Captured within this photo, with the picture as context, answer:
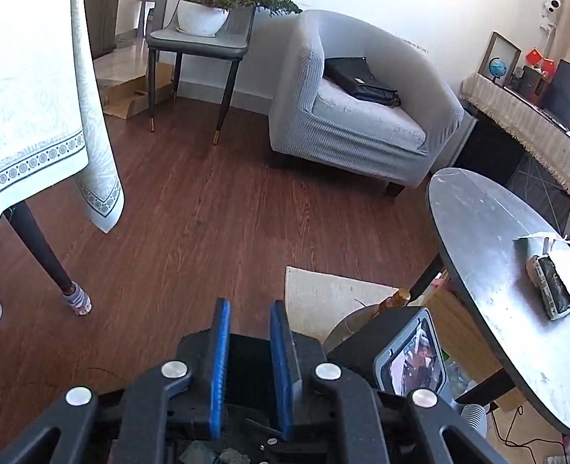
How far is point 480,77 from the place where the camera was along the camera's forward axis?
1.41m

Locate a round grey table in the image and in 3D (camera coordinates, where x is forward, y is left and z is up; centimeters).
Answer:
(512, 299), at (26.7, -24.0, -7.0)

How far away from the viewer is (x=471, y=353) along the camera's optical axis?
0.38 meters

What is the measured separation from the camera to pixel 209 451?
488 mm

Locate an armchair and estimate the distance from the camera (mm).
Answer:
[361, 112], 1076 mm

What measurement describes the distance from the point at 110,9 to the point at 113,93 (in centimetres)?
124.7

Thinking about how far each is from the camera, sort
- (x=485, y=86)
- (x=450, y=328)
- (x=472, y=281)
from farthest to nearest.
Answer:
(x=485, y=86)
(x=450, y=328)
(x=472, y=281)

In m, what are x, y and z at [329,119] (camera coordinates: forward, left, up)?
(1.079, -0.163, 0.397)

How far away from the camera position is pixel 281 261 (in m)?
0.94

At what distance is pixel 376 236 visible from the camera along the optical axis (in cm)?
116.2

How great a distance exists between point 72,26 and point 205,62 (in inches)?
55.95

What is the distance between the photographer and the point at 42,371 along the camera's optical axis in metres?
0.49

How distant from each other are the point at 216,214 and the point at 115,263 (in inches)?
14.47

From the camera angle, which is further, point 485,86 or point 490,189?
point 485,86

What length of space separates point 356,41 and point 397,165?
0.66 meters

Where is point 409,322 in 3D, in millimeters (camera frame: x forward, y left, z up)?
(166, -71, -51)

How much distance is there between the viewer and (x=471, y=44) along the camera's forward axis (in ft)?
4.45

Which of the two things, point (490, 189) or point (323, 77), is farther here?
point (323, 77)

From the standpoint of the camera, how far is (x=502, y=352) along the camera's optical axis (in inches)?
8.43
